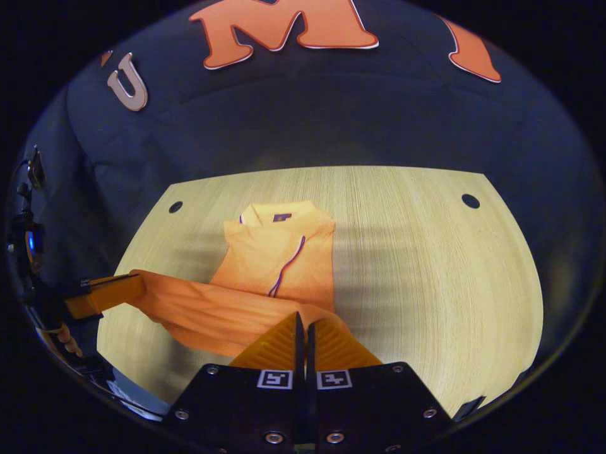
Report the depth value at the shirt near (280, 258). 0.362 m
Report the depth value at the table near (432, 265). 0.301 m
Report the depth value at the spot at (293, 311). 0.140 m
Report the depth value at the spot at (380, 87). 0.297 m
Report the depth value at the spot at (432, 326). 0.226 m
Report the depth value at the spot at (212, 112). 0.391 m
